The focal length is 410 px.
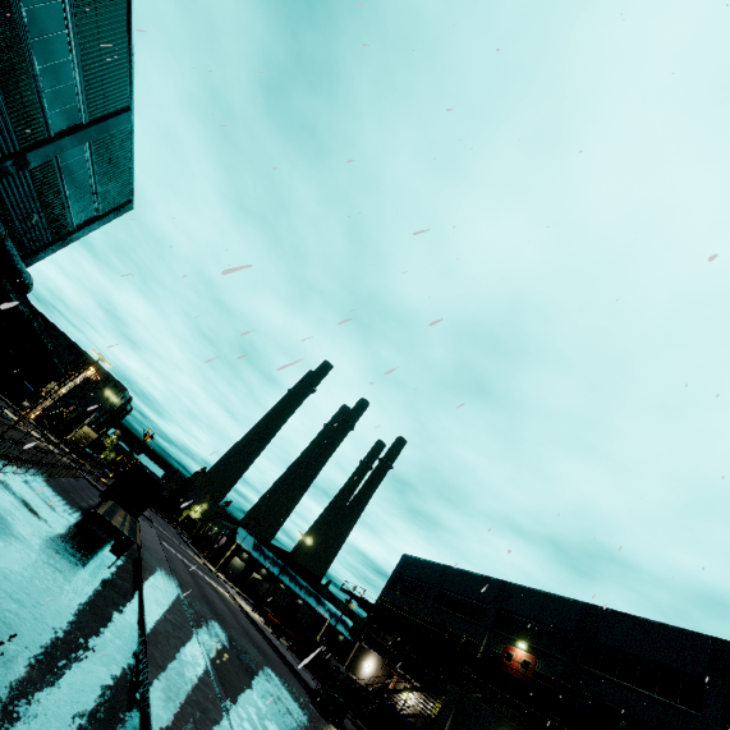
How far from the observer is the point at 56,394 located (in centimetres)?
4658

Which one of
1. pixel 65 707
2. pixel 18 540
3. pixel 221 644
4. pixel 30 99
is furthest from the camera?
pixel 221 644

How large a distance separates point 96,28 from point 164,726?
2258 cm

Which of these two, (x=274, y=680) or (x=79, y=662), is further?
(x=274, y=680)

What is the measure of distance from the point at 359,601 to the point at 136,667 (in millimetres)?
38907

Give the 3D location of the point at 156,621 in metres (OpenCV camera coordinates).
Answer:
(-6.69, 8.27, 13.24)

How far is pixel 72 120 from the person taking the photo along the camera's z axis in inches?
748

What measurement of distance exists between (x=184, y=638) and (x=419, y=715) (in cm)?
2143

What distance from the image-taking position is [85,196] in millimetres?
23949

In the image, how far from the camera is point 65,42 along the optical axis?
624 inches

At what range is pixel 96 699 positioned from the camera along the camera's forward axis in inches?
302

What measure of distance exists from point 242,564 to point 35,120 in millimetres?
79559

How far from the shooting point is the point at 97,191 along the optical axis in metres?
24.2

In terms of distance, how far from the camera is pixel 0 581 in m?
9.07

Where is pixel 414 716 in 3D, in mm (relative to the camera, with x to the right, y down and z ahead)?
(3353, 23477, 27224)

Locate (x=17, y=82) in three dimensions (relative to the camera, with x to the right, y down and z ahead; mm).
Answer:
(-12987, -10561, 15511)

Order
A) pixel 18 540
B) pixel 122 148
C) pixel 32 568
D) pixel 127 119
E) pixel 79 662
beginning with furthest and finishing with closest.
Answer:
pixel 122 148, pixel 127 119, pixel 18 540, pixel 32 568, pixel 79 662

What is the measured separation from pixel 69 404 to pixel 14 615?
8623cm

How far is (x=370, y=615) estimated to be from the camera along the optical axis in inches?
1810

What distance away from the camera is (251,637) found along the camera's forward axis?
2989cm

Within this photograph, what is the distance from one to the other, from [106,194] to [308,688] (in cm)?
3386

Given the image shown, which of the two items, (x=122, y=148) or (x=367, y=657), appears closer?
(x=122, y=148)

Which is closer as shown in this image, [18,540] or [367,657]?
[18,540]
